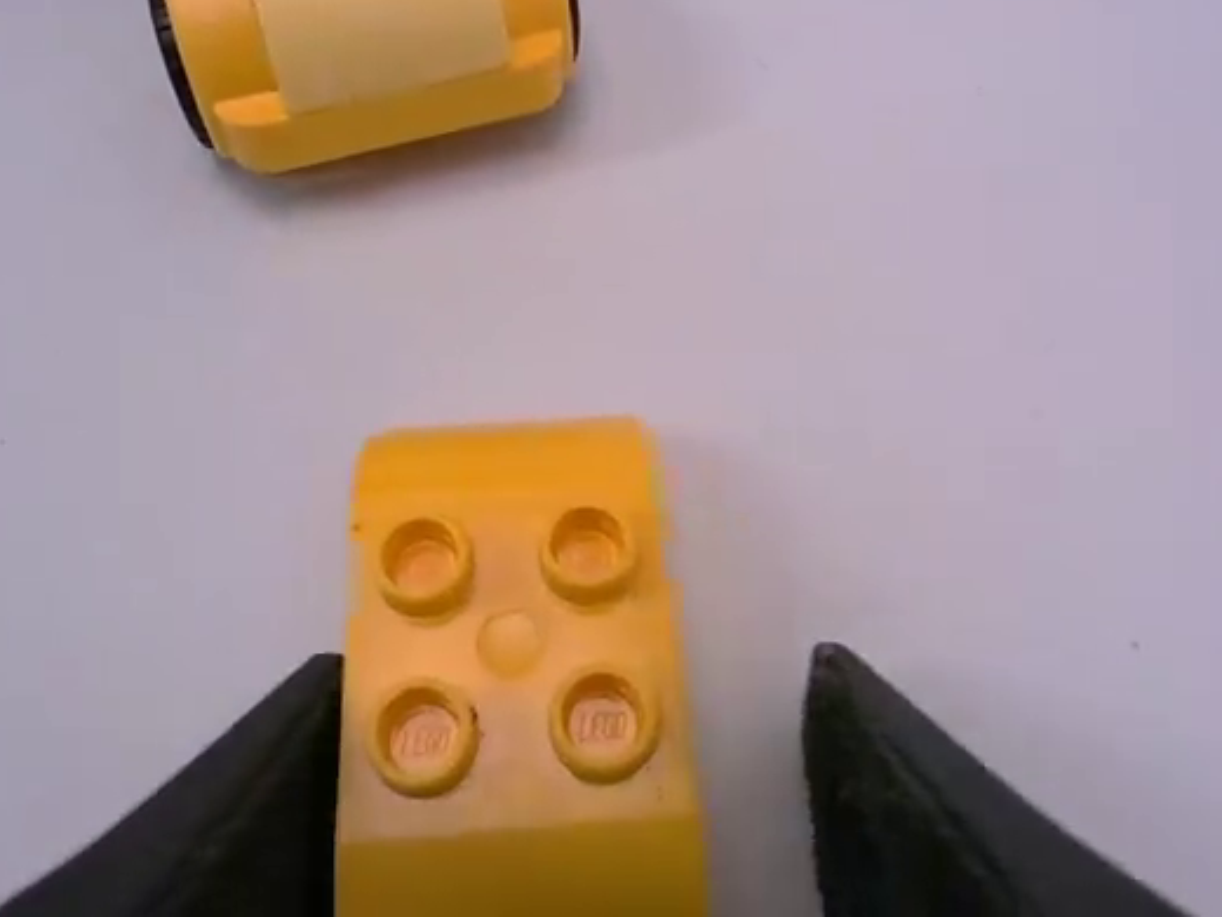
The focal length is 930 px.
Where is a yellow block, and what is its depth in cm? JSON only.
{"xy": [515, 727], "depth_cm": 8.1}
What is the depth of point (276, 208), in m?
0.144
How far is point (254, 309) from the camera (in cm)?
13.4
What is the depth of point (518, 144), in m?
0.152
